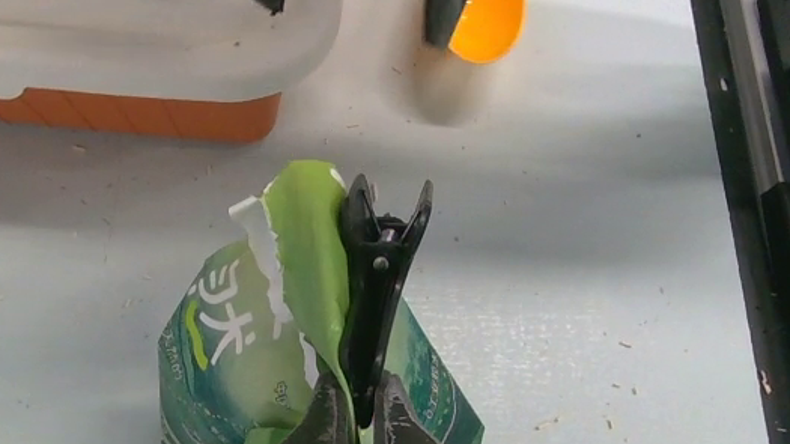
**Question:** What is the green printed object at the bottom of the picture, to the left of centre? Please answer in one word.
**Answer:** Bag

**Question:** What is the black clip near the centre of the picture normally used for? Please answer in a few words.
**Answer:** Holding things closed

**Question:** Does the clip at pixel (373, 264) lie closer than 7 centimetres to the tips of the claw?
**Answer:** yep

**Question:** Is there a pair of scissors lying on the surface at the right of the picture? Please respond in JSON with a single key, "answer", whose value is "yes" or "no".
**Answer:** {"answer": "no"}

